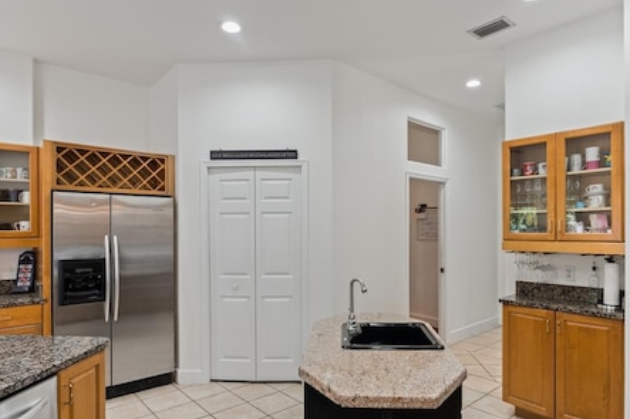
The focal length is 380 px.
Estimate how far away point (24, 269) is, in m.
3.479
